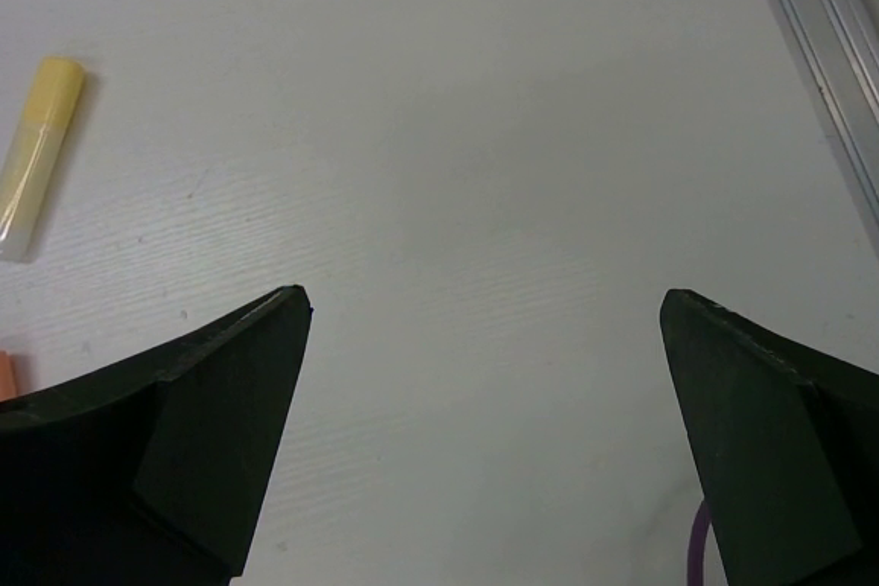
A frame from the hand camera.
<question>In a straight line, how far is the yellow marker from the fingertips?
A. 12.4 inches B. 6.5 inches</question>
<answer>A. 12.4 inches</answer>
